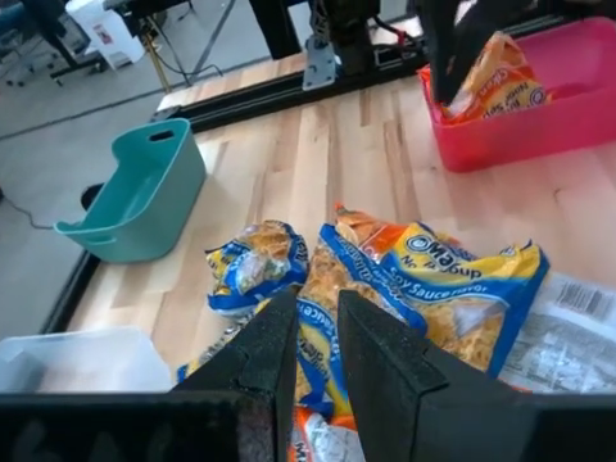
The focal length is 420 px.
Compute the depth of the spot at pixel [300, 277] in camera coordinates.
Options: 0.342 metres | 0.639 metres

0.342 metres

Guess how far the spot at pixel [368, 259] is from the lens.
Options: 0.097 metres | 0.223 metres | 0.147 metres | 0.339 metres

0.339 metres

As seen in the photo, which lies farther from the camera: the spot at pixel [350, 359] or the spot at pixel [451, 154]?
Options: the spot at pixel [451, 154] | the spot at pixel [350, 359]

the spot at pixel [451, 154]

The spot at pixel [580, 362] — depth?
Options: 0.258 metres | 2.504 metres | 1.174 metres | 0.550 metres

0.258 metres

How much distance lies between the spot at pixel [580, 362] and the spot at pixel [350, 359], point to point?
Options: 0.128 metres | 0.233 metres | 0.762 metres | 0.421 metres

0.233 metres

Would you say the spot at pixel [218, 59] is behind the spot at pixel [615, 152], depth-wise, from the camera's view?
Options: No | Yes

Yes

